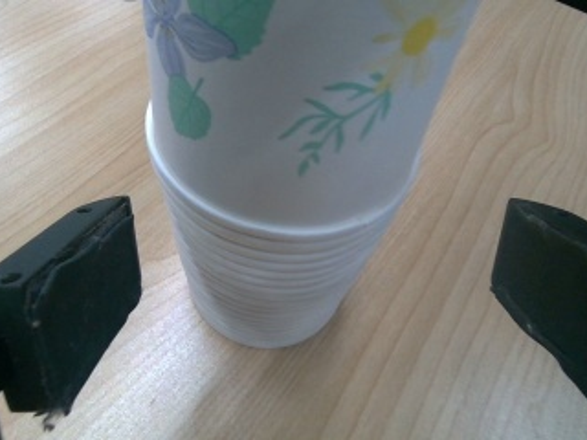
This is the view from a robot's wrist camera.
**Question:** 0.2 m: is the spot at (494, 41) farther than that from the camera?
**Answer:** Yes.

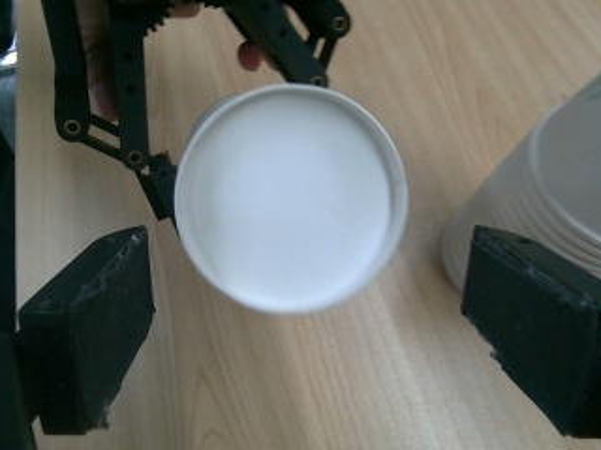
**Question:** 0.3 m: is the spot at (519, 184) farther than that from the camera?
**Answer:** No.

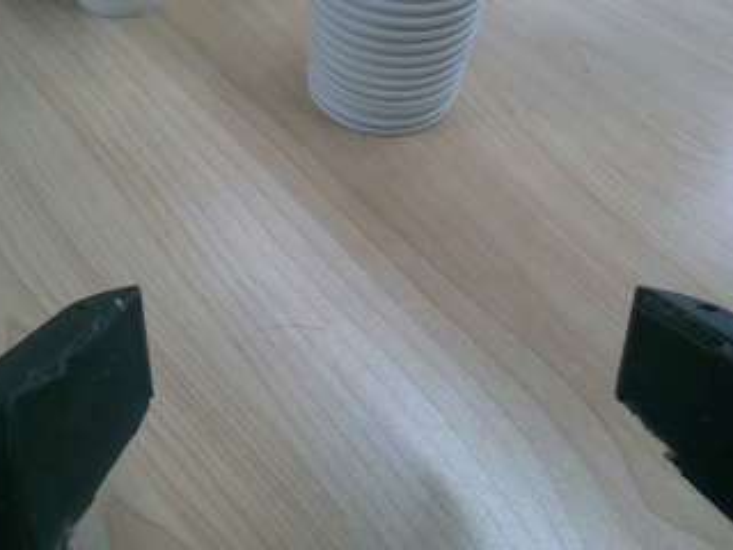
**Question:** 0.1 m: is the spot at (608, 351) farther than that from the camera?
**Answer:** Yes.

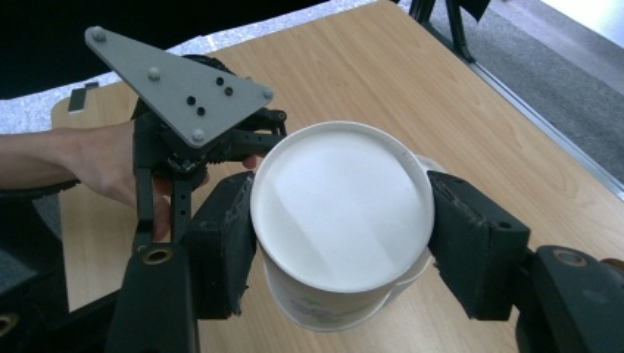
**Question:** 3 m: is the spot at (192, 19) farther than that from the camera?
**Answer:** No.

